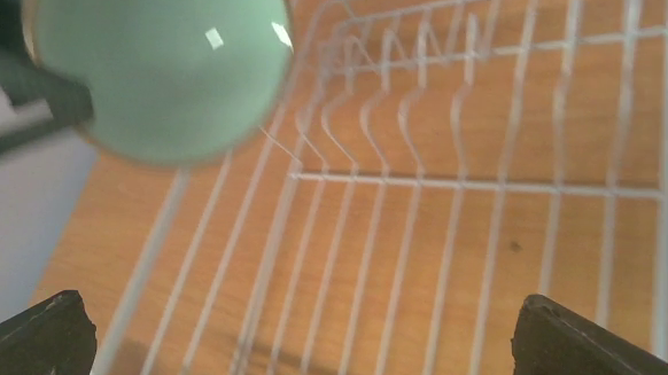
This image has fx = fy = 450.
Operator: If the end effector should aim straight at the pale green bowl at (156, 6), what in-plane move is needed?
Robot: Left by 7.4 cm, up by 4.3 cm.
Operator: how far do I still have to push forward to be even with the pale green bowl at (156, 6)
Robot: Approximately 16.3 cm.
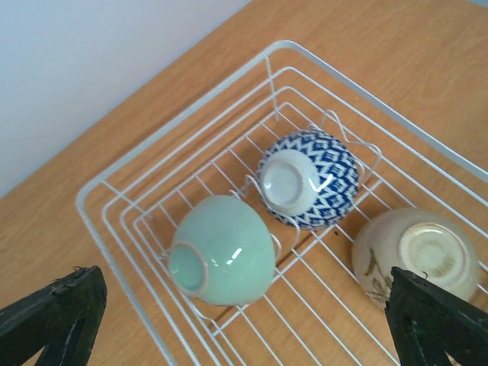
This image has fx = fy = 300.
Operator: If the end effector should aim straight at the rack at (316, 316), what in-plane move is needed?
Robot: Right by 7.9 cm, down by 20.7 cm.
Operator: how far do I still have to push forward to be even with the pale green bowl at (223, 259)
Robot: Approximately 14.8 cm.
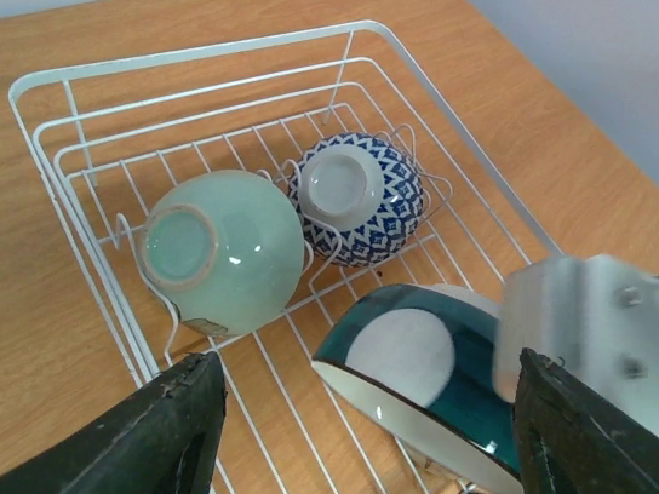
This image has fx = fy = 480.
Operator: how far do I still have to push forward to be even with the rack at (113, 177)
Robot: Approximately 29.7 cm.
